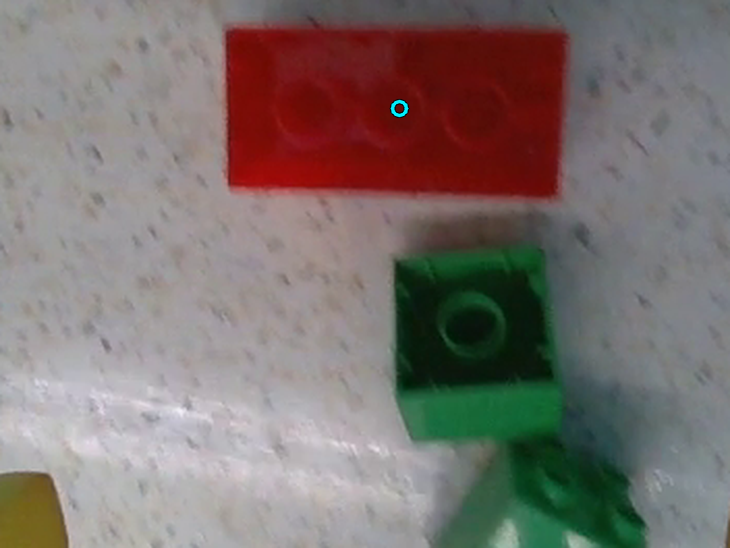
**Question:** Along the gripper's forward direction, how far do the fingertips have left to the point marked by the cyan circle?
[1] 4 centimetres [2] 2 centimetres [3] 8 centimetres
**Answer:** [3]

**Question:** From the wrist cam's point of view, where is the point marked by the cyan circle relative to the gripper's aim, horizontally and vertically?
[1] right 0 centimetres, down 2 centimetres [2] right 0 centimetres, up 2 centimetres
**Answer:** [2]

